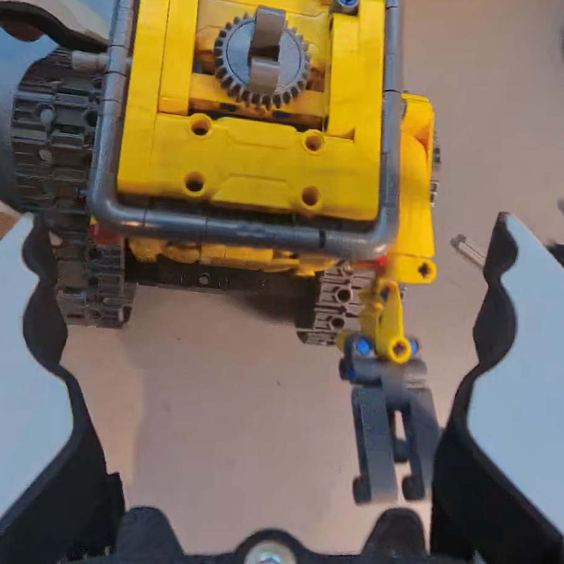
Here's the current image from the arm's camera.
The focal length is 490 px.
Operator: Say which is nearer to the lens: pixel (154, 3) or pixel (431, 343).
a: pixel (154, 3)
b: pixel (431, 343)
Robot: a
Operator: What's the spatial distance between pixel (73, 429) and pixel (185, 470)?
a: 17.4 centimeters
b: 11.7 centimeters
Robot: a
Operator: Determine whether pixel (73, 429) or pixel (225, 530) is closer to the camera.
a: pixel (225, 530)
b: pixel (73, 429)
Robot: b
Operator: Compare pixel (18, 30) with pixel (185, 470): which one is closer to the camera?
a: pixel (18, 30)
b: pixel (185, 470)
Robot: a
